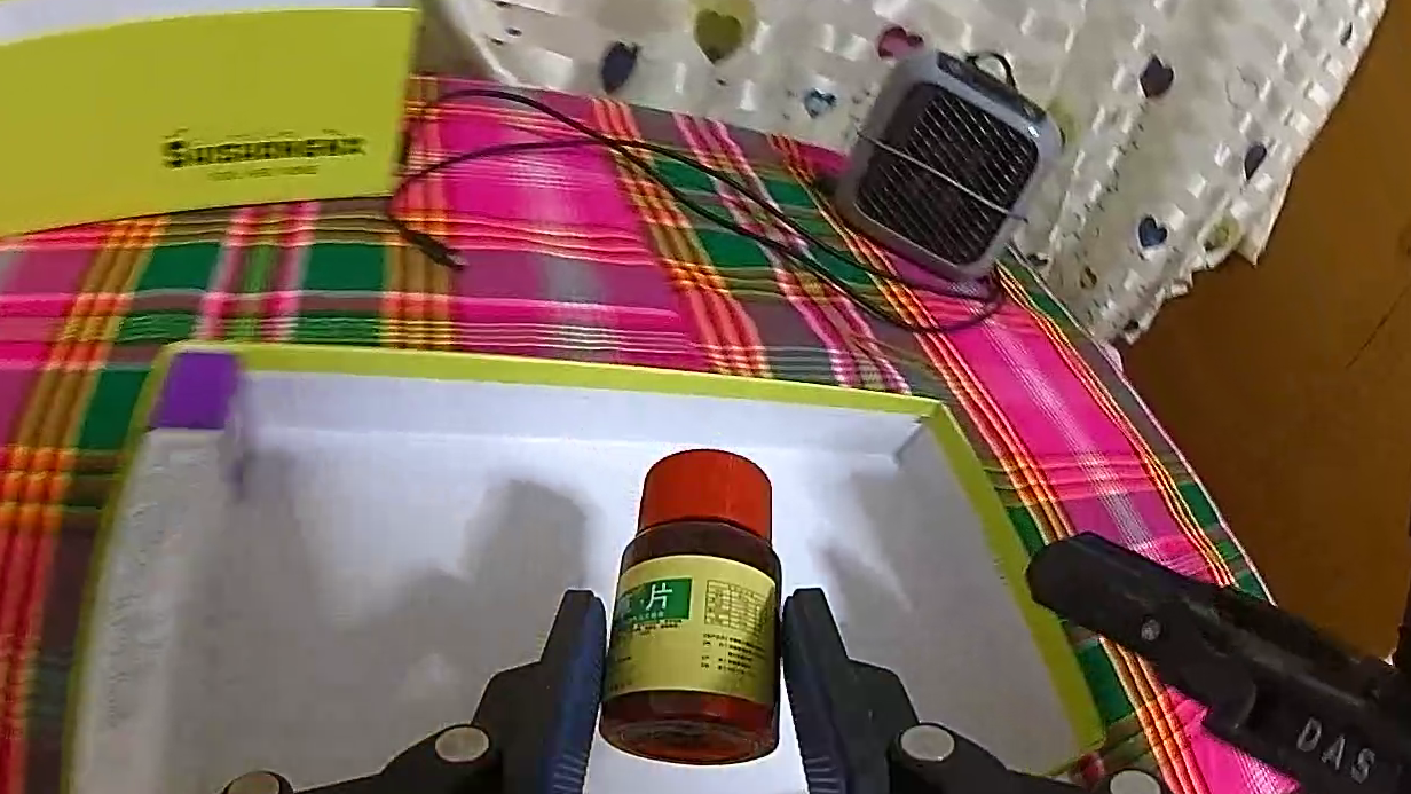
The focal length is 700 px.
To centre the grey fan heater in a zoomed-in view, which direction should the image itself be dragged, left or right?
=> left
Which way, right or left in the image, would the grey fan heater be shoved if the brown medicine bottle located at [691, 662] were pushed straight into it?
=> right
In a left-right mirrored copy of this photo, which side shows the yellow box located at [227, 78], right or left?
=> right
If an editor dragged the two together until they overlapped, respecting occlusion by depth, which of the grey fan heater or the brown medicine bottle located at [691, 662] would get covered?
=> the grey fan heater
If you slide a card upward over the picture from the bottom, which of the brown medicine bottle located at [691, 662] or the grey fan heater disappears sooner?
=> the brown medicine bottle
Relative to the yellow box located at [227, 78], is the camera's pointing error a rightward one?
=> yes
